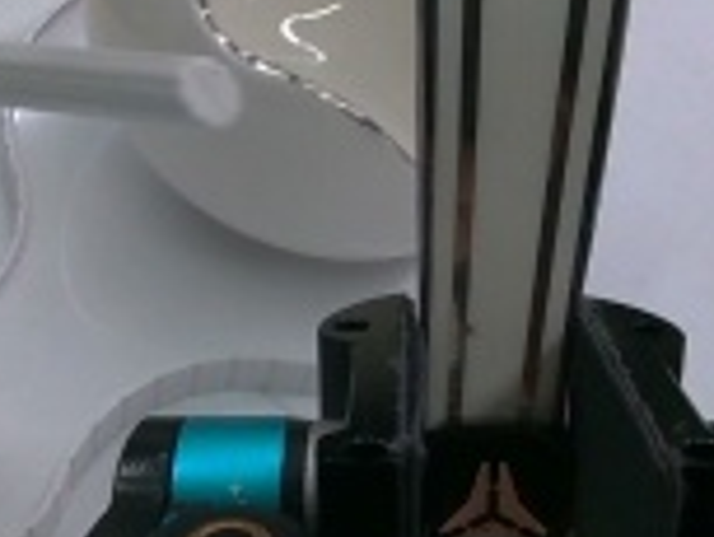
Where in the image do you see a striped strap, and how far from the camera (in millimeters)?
[520,81], 74 millimeters

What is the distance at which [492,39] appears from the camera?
0.07 m

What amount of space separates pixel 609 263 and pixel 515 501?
26.4 centimetres

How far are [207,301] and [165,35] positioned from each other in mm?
76

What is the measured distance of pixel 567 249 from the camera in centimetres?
8.1

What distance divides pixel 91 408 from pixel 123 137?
90mm

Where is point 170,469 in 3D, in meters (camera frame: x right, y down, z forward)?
(-0.015, 0.016, 0.079)

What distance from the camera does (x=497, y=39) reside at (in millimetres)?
73

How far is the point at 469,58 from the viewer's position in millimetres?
74

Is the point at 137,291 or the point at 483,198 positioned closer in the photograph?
the point at 483,198

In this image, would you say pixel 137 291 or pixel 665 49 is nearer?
pixel 137 291

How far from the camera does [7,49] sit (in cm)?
12.3

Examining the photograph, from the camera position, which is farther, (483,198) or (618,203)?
(618,203)

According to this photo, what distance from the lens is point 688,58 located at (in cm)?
43.3

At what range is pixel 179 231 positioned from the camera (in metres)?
0.28

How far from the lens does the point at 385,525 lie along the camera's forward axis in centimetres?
7.4

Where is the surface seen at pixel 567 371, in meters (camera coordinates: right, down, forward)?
(0.018, 0.009, 0.087)

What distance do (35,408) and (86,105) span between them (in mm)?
139
